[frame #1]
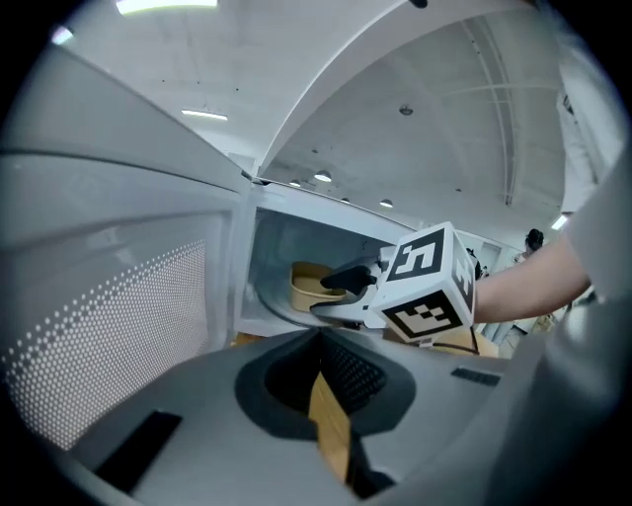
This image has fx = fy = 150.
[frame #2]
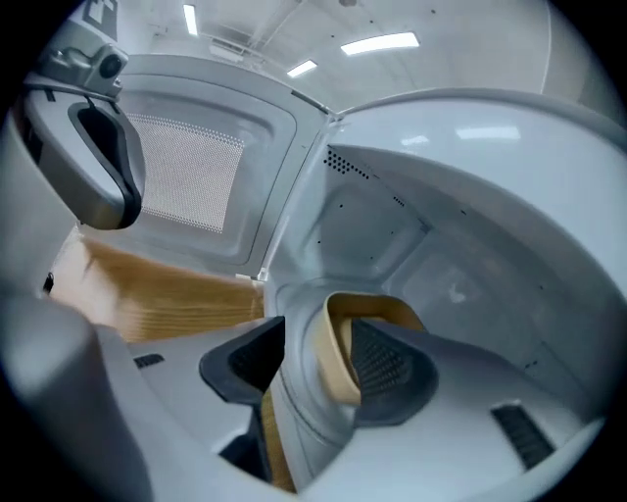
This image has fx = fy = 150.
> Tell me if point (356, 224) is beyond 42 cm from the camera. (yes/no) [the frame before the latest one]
No.
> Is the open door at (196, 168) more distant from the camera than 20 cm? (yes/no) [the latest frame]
No.
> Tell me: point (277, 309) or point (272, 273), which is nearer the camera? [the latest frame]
Point (277, 309).
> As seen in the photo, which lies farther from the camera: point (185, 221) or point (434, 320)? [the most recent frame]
Point (434, 320).
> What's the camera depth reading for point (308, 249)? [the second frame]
21.1 cm.
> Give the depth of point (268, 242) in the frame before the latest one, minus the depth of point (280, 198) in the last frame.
26.4 cm.
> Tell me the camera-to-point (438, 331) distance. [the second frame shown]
19.9 cm.
